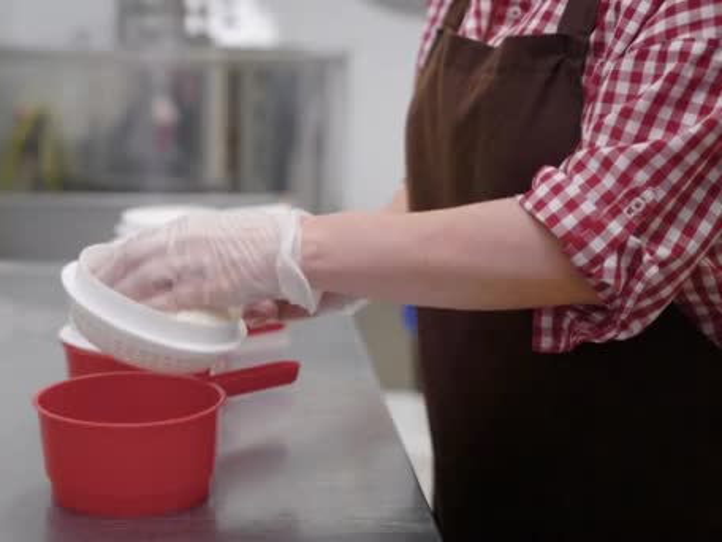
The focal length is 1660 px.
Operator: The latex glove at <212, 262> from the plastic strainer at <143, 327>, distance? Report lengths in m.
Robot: 0.08 meters
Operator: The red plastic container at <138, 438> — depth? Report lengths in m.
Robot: 1.37 meters
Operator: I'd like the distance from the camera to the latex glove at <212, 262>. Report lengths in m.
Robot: 1.42 meters
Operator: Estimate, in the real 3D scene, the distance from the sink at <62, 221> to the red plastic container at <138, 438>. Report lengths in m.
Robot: 1.24 meters
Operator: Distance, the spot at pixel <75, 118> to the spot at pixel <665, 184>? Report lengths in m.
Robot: 1.71 meters
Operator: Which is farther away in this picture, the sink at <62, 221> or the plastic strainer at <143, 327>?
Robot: The sink
